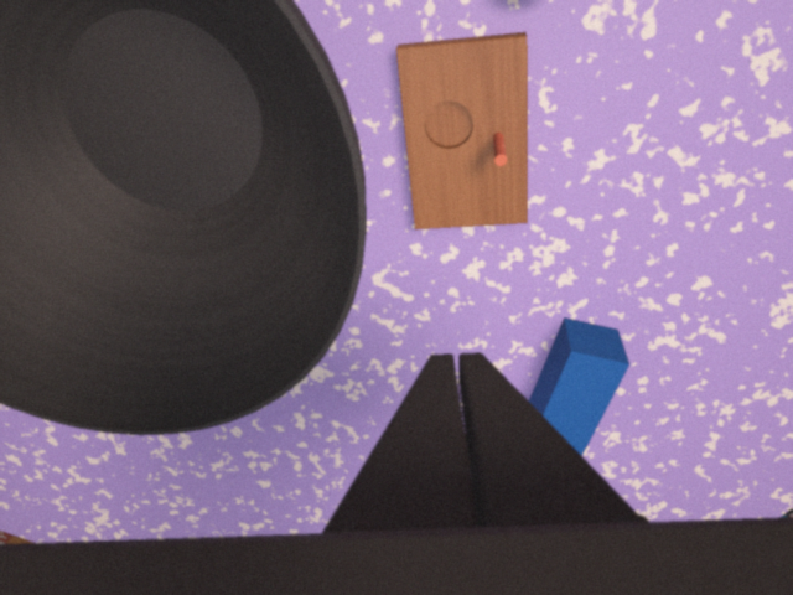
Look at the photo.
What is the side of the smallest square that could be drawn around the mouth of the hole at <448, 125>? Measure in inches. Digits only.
1
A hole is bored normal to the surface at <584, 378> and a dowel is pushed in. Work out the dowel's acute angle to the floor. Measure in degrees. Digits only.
90
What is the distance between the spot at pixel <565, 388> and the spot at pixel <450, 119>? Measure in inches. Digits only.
6
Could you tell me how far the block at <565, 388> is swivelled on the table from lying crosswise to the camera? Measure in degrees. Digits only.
79
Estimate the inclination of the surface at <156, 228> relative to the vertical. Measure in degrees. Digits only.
47
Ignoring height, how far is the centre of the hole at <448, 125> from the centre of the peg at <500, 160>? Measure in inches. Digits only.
1
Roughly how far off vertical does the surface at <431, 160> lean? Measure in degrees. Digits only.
90
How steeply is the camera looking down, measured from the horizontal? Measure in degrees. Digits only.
57
